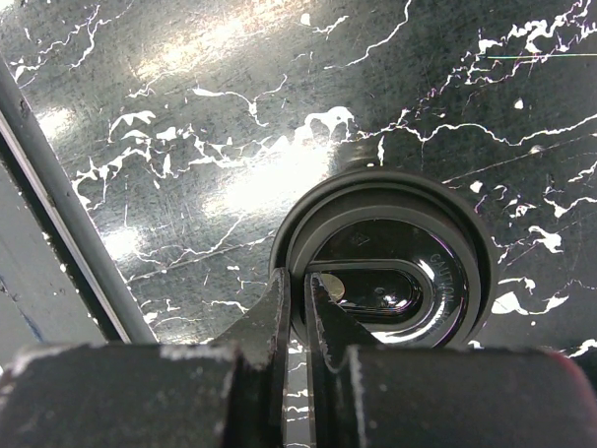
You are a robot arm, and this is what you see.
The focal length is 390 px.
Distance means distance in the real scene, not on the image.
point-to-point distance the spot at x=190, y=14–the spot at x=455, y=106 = 16.2 centimeters.
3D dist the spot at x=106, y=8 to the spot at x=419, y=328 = 25.2 centimeters.
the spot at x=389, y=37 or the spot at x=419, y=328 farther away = The spot at x=389, y=37.
